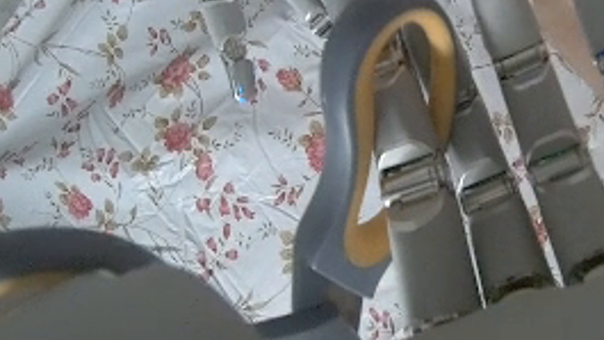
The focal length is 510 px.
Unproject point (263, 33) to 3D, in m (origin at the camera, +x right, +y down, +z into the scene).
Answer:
(-0.052, -0.199, 0.849)

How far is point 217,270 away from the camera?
2.859ft

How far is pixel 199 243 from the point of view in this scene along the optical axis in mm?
887

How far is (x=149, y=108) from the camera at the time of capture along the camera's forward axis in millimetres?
926

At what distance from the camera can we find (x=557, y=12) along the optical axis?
0.571 meters

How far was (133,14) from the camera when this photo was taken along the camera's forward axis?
38.37 inches

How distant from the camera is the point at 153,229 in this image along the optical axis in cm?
92.5

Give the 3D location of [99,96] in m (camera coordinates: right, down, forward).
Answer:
(-0.324, -0.114, 0.989)

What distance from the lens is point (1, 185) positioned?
1.046m

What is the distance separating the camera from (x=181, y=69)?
911 mm

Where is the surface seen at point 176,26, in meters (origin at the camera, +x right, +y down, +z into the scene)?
(-0.196, -0.223, 0.946)

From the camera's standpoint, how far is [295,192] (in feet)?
2.688
